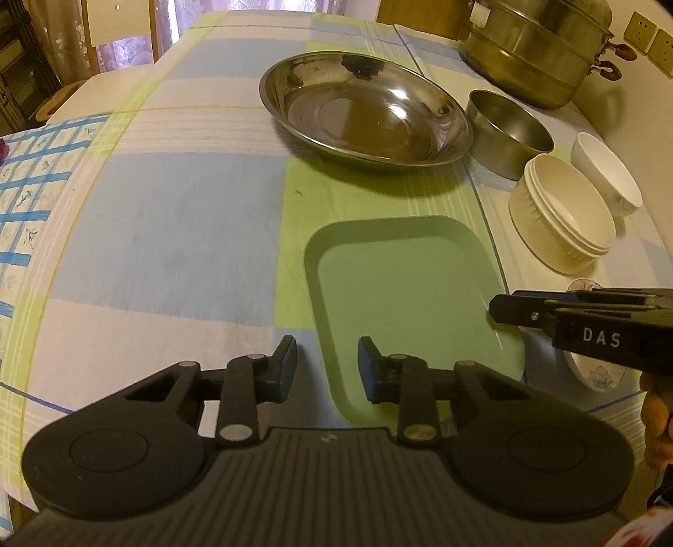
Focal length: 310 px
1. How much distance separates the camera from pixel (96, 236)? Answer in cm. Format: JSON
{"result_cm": 19.6}
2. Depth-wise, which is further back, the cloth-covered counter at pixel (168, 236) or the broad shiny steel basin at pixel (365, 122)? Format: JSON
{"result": "broad shiny steel basin"}
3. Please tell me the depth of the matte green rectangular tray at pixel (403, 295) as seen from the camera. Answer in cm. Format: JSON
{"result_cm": 20.8}
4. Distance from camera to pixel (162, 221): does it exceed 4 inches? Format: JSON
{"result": true}
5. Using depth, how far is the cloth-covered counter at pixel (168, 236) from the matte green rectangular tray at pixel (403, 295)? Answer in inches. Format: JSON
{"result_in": 6.7}
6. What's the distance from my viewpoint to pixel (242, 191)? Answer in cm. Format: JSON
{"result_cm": 23.3}
